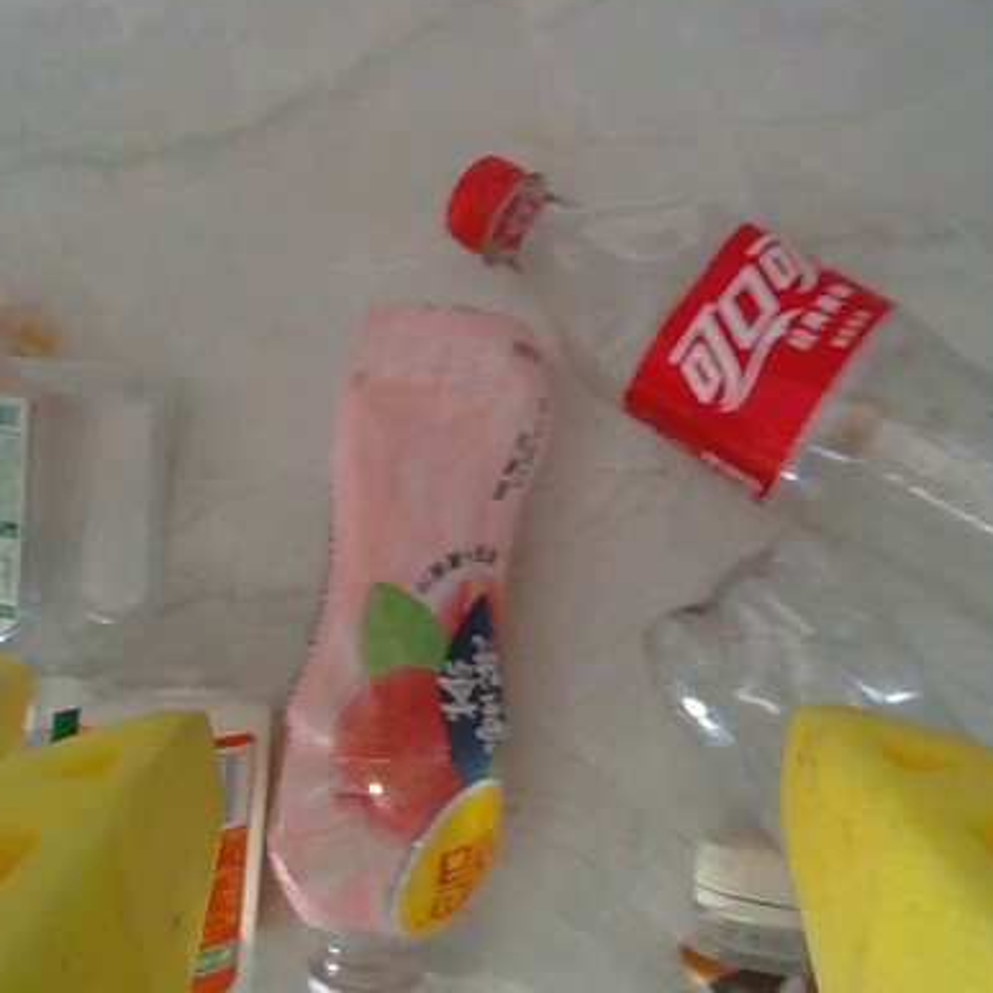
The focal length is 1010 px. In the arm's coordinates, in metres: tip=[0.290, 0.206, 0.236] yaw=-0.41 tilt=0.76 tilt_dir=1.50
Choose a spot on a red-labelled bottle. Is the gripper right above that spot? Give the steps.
Red-labelled bottle: pixel (904, 458)
Going straight down, the gripper lands at: (704, 678)
Offset right in the image: about 0.053 m
Offset up in the image: about 0.052 m
Image right, in the arm's axes = (cos(yaw), sin(yaw)) = (cos(-0.41), sin(-0.41)) = (0.917, -0.399)
Image up, in the arm's axes = (-sin(yaw), cos(yaw)) = (0.399, 0.917)
Move = offset right * image right + offset up * image up = 0.053 * (0.917, -0.399) + 0.052 * (0.399, 0.917) = (0.069, 0.027) m
New position = tip + move = (0.290, 0.206) + (0.069, 0.027) = (0.359, 0.233) m
Distance to move = sqrt(0.069^2 + 0.027^2) = 0.074 m
Lined up (within 0.02 m)? 0.074 >= 0.02, so no
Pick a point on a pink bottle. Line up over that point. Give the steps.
Pink bottle: pixel (419, 622)
Going straight down, the gripper lands at: (704, 678)
Offset right in the image: about -0.073 m
Offset up in the image: about 0.014 m
Image right, in the arm's axes = (cos(yaw), sin(yaw)) = (cos(-0.41), sin(-0.41)) = (0.917, -0.399)
Image up, in the arm's axes = (-sin(yaw), cos(yaw)) = (0.399, 0.917)
Move = offset right * image right + offset up * image up = -0.073 * (0.917, -0.399) + 0.014 * (0.399, 0.917) = (-0.061, 0.042) m
New position = tip + move = (0.290, 0.206) + (-0.061, 0.042) = (0.229, 0.248) m
Distance to move = sqrt((-0.061)^2 + 0.042^2) = 0.074 m
Lined up before moving (within 0.02 m)? 0.074 >= 0.02, so no
